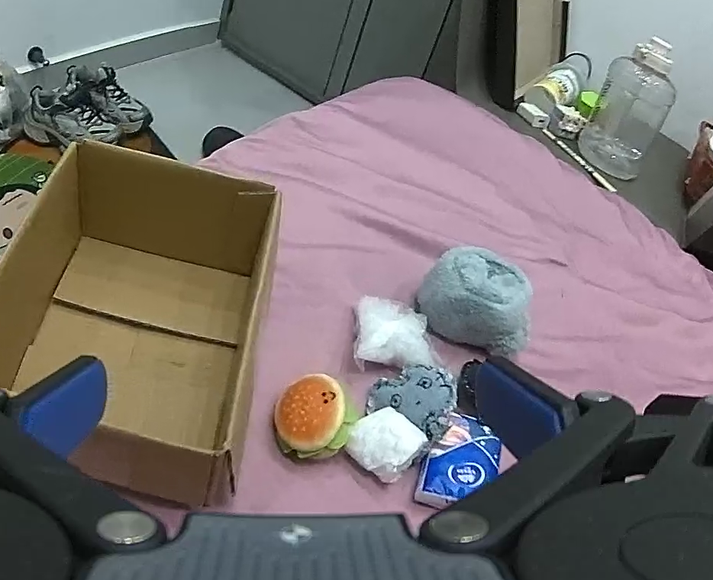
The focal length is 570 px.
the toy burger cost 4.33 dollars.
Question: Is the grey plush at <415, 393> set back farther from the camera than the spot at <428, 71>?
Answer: no

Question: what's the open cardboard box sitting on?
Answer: the cardboard box is on the pink sheet.

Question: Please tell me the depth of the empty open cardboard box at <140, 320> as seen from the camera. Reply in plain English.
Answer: I'd estimate 38.0 centimetres.

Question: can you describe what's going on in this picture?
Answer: a gripper is held over a pink-sheeted surface with an open cardboard box and a small pile of soft items, with shoes and a clear bottle in the background.

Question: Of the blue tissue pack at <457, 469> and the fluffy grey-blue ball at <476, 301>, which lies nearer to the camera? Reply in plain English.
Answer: The blue tissue pack is nearer the lens.

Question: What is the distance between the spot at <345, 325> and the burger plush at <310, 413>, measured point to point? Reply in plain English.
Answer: 10.6 centimetres or so.

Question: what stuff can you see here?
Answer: cardboard box, toy burger, fuzzy bundle, white wads, blue packet, clear bottle, shoes

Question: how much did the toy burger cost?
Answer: the toy burger cost 4.33 dollars.

